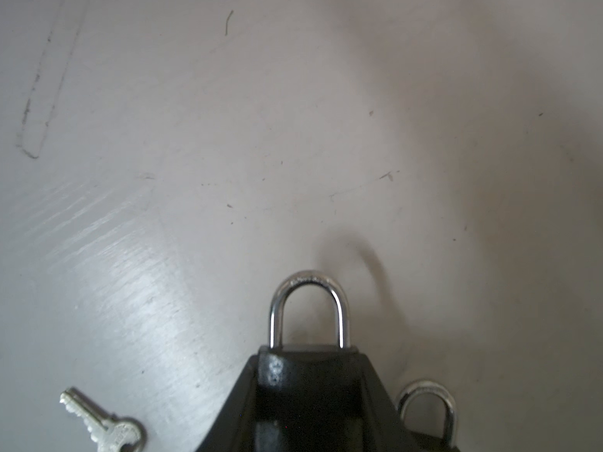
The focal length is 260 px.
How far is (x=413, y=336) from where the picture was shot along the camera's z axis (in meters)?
0.114

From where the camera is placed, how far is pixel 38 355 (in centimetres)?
11.4

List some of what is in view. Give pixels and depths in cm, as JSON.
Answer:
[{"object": "table", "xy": [210, 157], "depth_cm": 11.8}]

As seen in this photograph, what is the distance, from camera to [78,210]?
0.384ft

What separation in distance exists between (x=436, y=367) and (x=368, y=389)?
0.177 ft

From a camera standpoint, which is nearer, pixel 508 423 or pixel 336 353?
pixel 336 353

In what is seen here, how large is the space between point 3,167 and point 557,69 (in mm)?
259

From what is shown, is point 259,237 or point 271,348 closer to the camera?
point 271,348

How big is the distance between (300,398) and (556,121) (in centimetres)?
16.0

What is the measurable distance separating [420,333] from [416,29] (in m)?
0.133

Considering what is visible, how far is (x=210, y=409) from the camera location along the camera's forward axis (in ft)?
0.370

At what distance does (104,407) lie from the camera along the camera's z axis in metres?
0.113

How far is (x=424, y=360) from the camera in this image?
11.4cm

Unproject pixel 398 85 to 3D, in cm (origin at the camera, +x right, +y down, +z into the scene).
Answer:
(4.6, -6.2, 12.0)

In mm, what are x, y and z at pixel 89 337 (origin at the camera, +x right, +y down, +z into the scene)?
(-90, 44, 114)

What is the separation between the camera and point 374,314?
115 mm

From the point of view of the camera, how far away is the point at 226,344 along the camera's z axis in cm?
11.4
